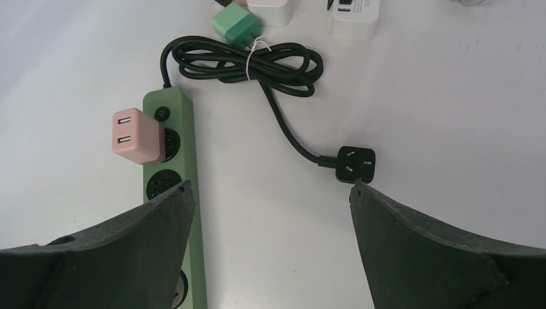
Camera view: the green power strip left or right of the gripper? Reply in plain English. That's left.
Camera view: the adapter at pixel (355, 13) left or right of the gripper? Reply in plain English. That's right.
Camera view: the plug at pixel (355, 162) left or right of the gripper? Reply in plain English. That's right.
How far does the plug at pixel (355, 162) lie from the point of view of this shot? Reply in plain English. Roughly 26cm.
The adapter at pixel (355, 13): how far in front of the fingers, along the direction the hand points? Reply in plain English. The adapter at pixel (355, 13) is 22cm ahead.
How far forward along the gripper's pointing direction does the green power strip sit relative to the gripper's fingertips? Reply in plain English. 15cm from the fingertips.
